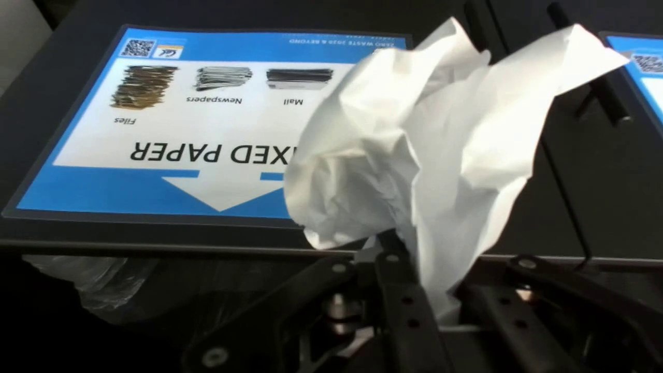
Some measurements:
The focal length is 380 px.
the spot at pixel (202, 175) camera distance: 275 millimeters.
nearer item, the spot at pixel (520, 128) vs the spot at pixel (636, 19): The spot at pixel (520, 128).
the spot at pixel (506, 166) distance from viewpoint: 120 millimeters.
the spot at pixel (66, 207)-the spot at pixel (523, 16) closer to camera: The spot at pixel (66, 207).
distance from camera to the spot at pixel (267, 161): 283 millimeters.
